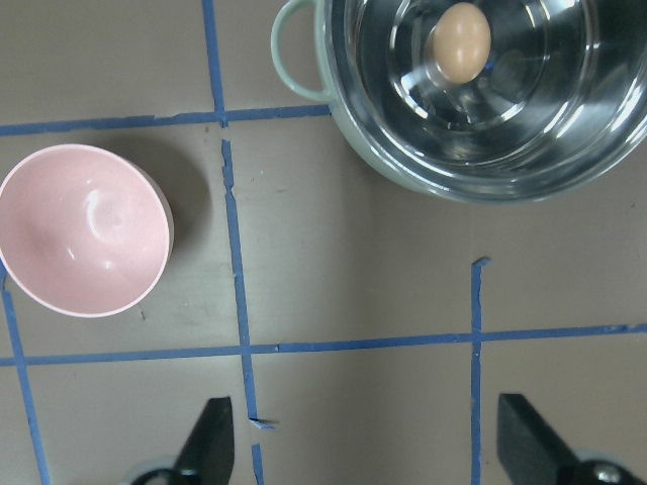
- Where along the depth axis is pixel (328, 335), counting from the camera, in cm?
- I'd say 48 cm.
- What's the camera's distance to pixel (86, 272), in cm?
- 45 cm from the camera.
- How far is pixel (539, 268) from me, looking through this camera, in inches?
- It's roughly 18 in from the lens.
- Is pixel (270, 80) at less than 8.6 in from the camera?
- no
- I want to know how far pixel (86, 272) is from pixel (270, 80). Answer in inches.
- Roughly 10 in in a straight line.
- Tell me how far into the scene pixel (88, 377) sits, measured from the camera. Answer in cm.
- The depth is 49 cm.
